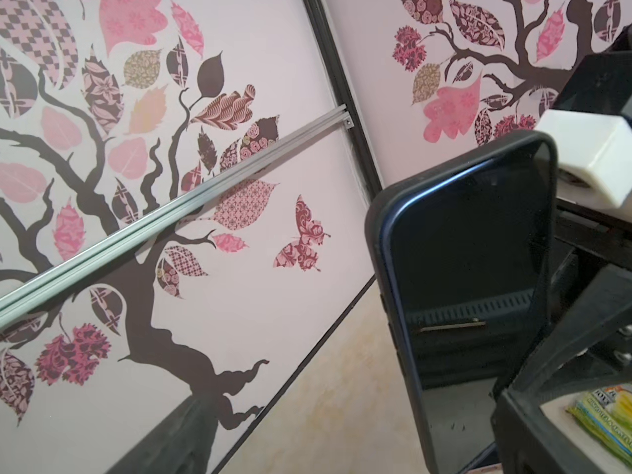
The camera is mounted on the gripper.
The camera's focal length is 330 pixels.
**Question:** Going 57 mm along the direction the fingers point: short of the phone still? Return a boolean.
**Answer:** False

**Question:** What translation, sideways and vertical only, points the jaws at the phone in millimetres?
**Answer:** Right by 38 mm / up by 37 mm

